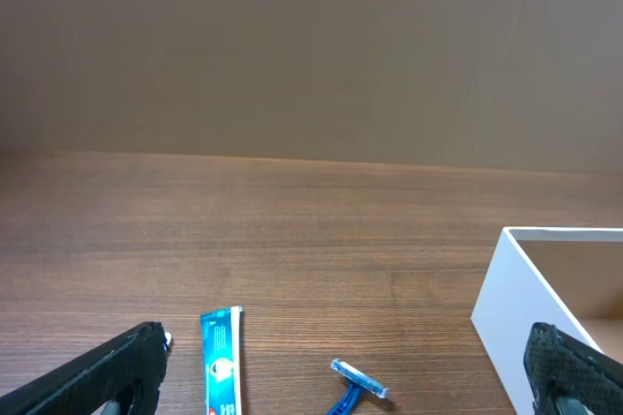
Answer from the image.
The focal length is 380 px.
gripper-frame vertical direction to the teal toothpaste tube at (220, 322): Down
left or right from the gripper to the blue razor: Right
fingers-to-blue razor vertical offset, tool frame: 15.0 cm down
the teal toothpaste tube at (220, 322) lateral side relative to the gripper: Left
